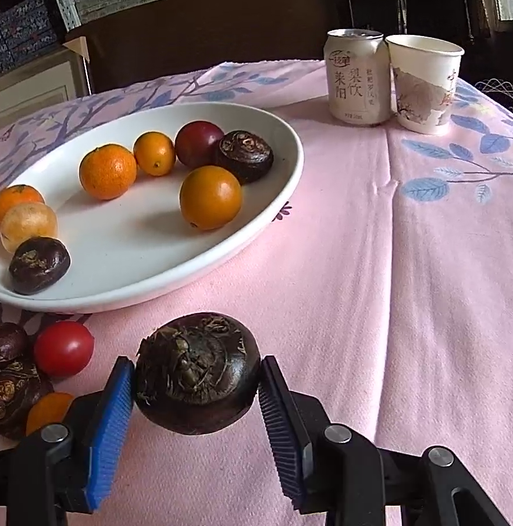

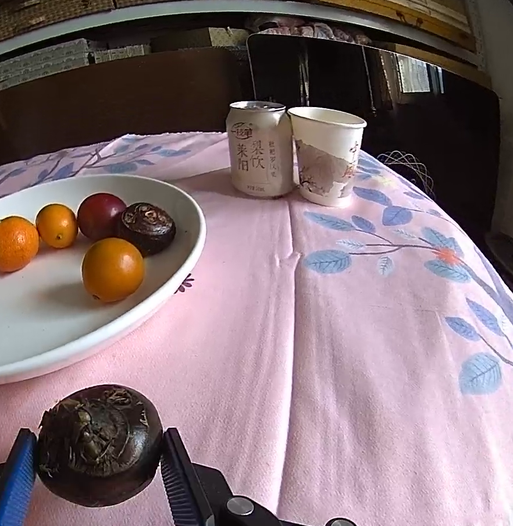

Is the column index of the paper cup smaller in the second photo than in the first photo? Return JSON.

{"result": "yes"}

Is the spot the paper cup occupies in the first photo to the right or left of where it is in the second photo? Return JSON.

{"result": "right"}

